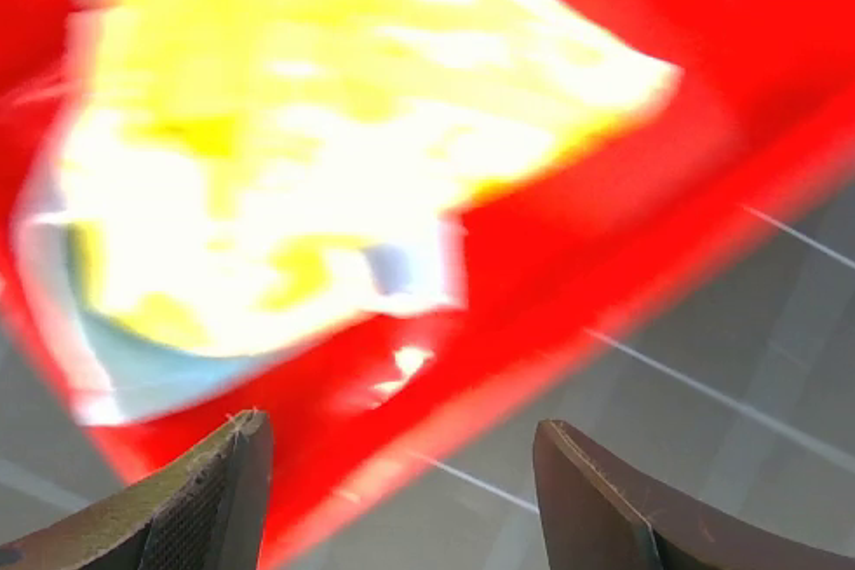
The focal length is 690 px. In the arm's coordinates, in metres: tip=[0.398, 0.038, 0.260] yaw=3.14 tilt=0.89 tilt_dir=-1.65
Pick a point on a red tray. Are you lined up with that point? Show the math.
Red tray: at (796, 32)
Spot straight below the gripper: (367, 385)
Gap right in the picture: about 0.235 m
Gap up in the picture: about 0.194 m
Picture right, in the arm's axes = (cos(yaw), sin(yaw)) = (cos(3.14), sin(3.14)) = (-1.000, 0.002)
Picture up, in the arm's axes = (-sin(yaw), cos(yaw)) = (-0.002, -1.000)
Move = gap right * picture right + gap up * picture up = 0.235 * (-1.000, 0.002) + 0.194 * (-0.002, -1.000) = (-0.235, -0.194) m
Goal = tip + move = (0.398, 0.038) + (-0.235, -0.194) = (0.163, -0.156) m
Length of the move = sqrt((-0.235)^2 + (-0.194)^2) = 0.305 m
Lined up (within 0.02 m)? 0.305 >= 0.02, so no
